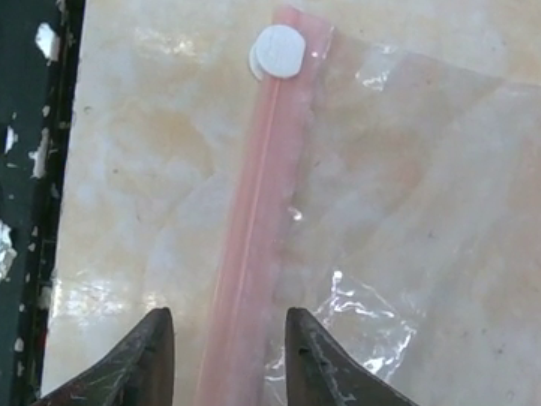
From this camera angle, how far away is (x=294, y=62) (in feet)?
0.65

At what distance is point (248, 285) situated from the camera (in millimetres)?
181

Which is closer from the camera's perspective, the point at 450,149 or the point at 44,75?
the point at 44,75

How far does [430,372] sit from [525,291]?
0.04 m

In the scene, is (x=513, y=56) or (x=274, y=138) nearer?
(x=274, y=138)

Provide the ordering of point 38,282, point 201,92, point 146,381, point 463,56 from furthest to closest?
point 463,56
point 201,92
point 38,282
point 146,381

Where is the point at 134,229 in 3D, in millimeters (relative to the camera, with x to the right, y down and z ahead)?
(-38, 8, 177)

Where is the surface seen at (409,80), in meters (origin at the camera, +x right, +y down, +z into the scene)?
(0.043, -0.038, 0.207)

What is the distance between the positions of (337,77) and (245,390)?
9.7cm

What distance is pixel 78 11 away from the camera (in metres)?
0.19

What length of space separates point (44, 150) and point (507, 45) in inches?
5.92

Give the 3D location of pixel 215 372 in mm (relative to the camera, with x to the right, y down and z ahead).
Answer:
(-15, 46, 173)

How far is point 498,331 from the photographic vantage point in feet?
0.64

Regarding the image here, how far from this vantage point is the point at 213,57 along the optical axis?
19.4 cm

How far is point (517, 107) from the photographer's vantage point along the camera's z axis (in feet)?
0.70

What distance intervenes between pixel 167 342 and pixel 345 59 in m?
0.11

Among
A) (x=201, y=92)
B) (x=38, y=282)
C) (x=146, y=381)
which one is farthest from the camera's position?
(x=201, y=92)

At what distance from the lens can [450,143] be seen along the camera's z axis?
0.20 metres

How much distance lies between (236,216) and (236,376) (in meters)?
0.04

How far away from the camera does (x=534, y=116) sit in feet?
0.70

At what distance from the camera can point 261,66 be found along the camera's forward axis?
0.644 ft

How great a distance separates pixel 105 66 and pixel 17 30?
26 millimetres
